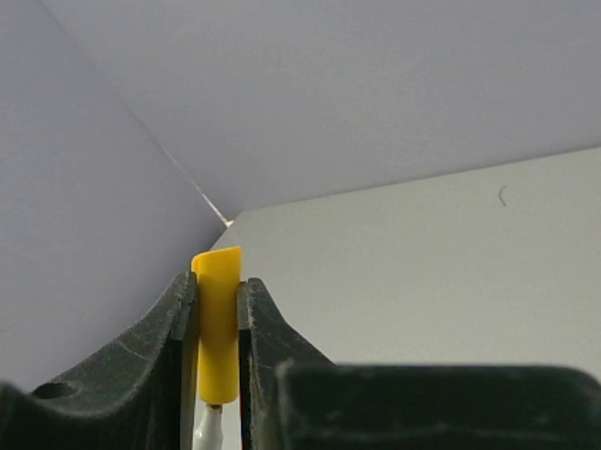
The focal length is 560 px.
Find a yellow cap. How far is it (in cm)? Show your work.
Location: (216, 268)
Opposite edges: (216, 251), (216, 404)
Size in the image = 404 - 251 = 153 px
Physical size ≈ 4.0 cm
Distance from the camera = focal length * physical size / size in the image = 560 * 4.0 / 153 = 14.6 cm
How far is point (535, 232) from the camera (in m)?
0.495
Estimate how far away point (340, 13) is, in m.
0.587
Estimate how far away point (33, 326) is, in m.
0.777
